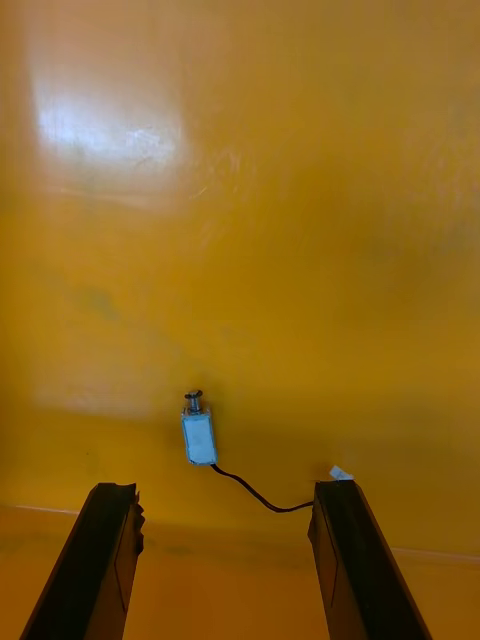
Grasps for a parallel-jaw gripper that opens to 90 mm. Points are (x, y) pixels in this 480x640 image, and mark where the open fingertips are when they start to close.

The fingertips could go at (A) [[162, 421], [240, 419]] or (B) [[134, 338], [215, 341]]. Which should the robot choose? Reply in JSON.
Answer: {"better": "A", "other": "misses"}

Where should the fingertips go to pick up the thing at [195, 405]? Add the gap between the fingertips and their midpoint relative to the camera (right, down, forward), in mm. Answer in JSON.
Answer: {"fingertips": [[158, 425], [243, 420]], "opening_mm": 34, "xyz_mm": [-12, 44, 154]}

